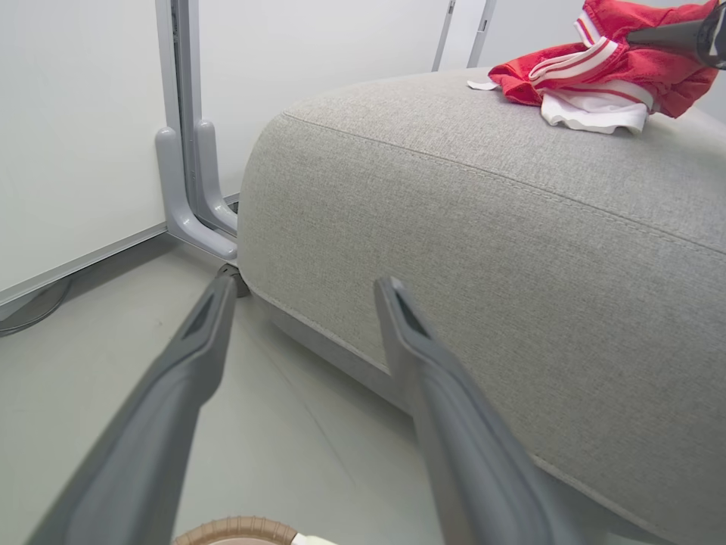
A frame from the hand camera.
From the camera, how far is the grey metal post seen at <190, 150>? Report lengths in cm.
60.4
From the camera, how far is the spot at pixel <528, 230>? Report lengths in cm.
27.5
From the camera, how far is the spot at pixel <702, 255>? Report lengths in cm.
24.4
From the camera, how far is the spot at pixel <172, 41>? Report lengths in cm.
48.8
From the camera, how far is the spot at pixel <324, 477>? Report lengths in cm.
40.9
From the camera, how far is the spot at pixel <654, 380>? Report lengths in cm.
26.2
